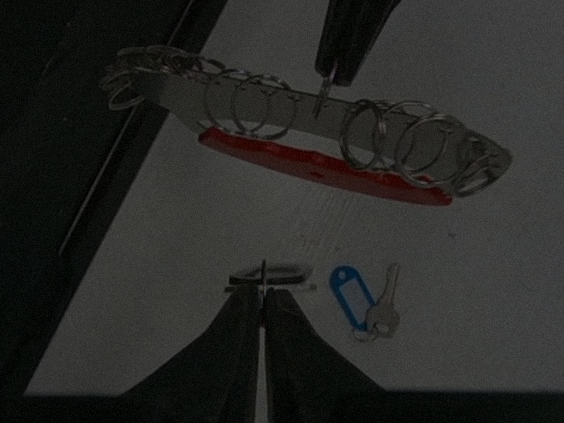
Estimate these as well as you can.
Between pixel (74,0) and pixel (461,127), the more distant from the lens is pixel (74,0).
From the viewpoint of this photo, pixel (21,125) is 39 centimetres away.
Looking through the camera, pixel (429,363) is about 41 centimetres away.
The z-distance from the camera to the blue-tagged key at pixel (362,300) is 41 centimetres.
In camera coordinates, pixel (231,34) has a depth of 42 centimetres.
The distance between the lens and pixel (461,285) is 42 centimetres.
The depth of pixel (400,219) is 42 centimetres.
